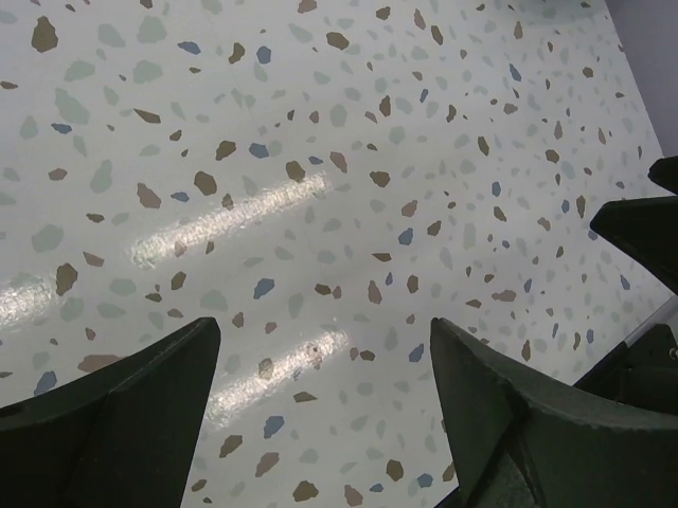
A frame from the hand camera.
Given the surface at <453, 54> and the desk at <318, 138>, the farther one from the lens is the surface at <453, 54>.
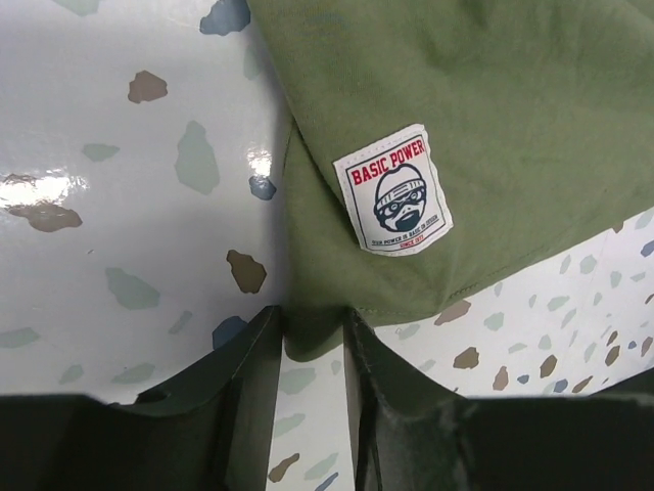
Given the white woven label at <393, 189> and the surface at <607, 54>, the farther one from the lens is the surface at <607, 54>.
